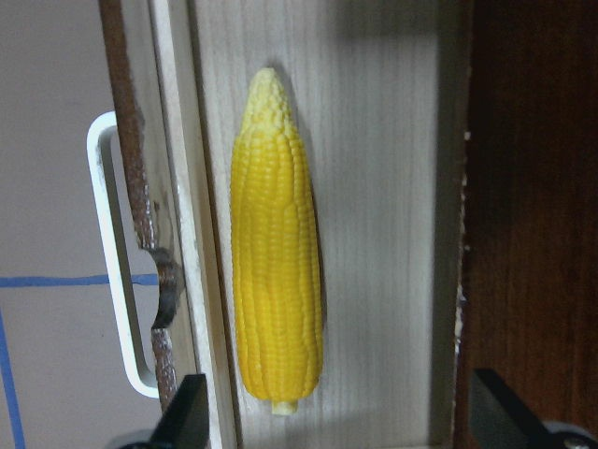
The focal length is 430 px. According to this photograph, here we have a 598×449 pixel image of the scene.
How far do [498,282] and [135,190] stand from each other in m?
0.171

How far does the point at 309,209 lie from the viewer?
0.219 meters

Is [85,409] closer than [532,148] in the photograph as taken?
No

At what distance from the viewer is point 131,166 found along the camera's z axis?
19.7 centimetres

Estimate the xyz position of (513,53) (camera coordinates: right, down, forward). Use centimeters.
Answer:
(8.7, -7.1, 17.7)

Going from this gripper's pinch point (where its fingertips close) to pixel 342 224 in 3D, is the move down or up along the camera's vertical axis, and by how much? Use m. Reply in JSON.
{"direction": "up", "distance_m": 0.059}

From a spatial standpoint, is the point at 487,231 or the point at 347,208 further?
the point at 347,208

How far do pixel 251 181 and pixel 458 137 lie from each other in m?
0.096

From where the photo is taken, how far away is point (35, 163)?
0.378 m

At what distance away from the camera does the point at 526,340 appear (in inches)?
7.95

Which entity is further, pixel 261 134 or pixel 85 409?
pixel 85 409

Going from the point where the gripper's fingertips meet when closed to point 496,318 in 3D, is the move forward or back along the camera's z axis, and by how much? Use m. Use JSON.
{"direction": "forward", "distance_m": 0.041}

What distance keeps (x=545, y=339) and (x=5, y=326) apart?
0.445m

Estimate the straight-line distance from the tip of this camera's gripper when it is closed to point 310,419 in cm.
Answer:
12.0

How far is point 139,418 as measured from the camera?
1.417ft

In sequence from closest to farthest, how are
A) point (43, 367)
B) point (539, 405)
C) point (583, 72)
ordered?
point (583, 72), point (539, 405), point (43, 367)

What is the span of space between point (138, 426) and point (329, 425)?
0.257 metres

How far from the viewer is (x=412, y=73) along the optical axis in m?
0.222

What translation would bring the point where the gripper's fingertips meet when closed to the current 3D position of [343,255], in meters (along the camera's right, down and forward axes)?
(0.011, -0.041, 0.082)

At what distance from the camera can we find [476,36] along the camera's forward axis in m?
0.177

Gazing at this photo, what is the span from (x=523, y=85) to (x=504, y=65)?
0.012 meters

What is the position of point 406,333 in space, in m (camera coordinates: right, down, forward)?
(0.062, 0.063, 0.256)

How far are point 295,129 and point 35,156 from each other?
0.280 meters

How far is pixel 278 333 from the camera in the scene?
22.1 cm

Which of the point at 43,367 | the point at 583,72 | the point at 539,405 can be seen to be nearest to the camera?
the point at 583,72

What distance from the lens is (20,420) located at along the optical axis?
0.427 metres

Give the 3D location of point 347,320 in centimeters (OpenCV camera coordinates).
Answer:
(2.7, 5.5, 25.3)
